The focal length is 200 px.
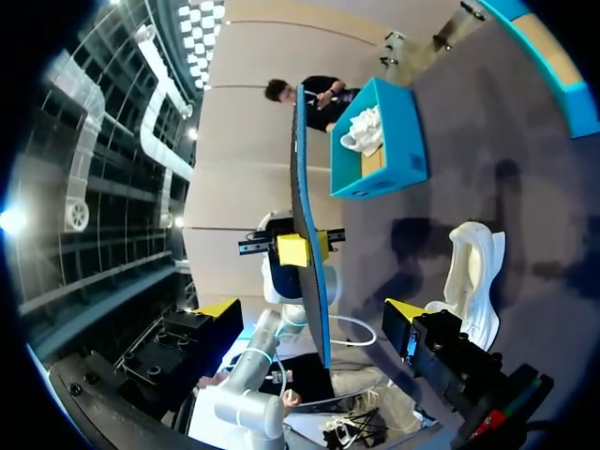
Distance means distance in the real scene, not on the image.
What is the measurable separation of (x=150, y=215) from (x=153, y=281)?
1825mm

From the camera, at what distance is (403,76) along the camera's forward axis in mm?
1358

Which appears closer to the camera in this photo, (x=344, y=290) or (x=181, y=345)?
(x=181, y=345)

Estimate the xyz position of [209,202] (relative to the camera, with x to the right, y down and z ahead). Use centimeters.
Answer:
(-91.7, -25.2, 156.5)

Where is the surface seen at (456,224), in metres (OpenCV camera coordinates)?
(0.318, -0.013, 0.357)

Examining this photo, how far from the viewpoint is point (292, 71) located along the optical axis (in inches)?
58.36

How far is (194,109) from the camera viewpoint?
4.076 metres

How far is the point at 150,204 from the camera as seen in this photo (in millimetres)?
4038

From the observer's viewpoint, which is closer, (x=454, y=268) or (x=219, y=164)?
(x=454, y=268)

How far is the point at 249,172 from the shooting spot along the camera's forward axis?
5.686ft

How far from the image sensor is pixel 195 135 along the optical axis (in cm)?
443.2

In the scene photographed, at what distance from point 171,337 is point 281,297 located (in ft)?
0.716

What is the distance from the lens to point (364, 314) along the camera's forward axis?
2.413 feet

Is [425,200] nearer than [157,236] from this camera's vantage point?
Yes

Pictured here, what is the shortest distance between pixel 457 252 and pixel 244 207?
163.0 centimetres

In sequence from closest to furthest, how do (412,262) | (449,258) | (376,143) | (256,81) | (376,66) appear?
(449,258) < (412,262) < (376,143) < (256,81) < (376,66)

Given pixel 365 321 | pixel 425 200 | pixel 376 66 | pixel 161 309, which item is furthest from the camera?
pixel 161 309

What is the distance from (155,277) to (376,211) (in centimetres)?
581.3

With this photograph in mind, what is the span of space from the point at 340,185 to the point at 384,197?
193mm

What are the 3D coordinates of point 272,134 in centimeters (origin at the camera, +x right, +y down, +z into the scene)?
(-39.4, -92.3, 171.5)

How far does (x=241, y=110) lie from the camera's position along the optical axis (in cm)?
155.3

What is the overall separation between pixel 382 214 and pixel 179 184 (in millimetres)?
5949

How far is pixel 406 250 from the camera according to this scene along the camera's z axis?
52.8 cm
